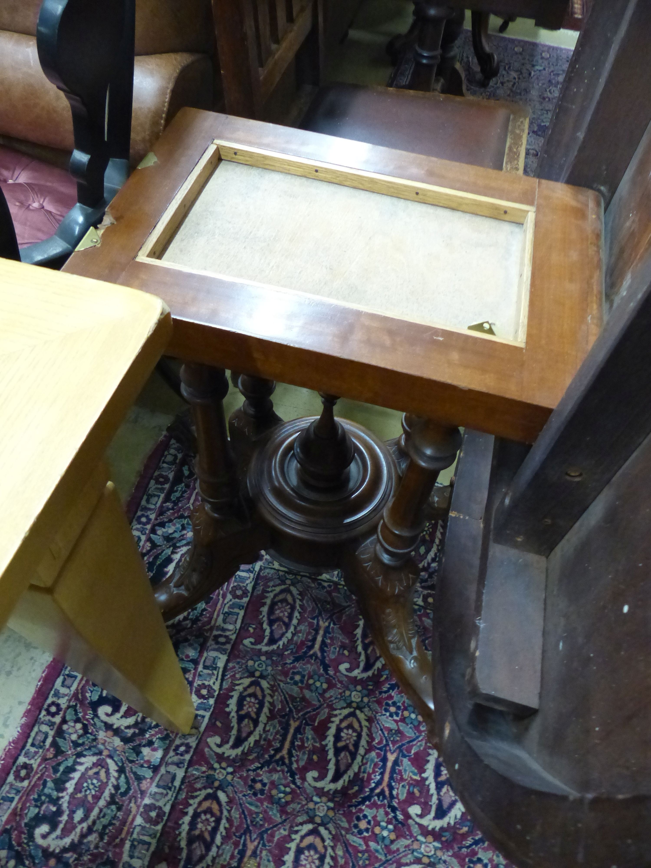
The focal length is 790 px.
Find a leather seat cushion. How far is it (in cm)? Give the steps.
Location: (413, 122)
Edge pixels: (311, 107), (507, 136)
Size in pixels = sqrt((507 - 311)**2 + (136 - 107)**2) = 198 px
Real size ~ 27.4 cm
Distance = focal length * real size / size in pixels = 790 * 27.4 / 198 = 109.3 cm
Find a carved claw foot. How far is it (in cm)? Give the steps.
Location: (392, 622)
Edge pixels: (363, 542), (432, 736)
Size in pixels = sqrt((432 - 363)**2 + (736 - 542)**2) = 206 px
Real size ~ 25.1 cm
Distance = focal length * real size / size in pixels = 790 * 25.1 / 206 = 96.3 cm
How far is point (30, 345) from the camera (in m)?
0.423
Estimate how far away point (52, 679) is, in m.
0.979
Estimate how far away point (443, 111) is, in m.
1.108
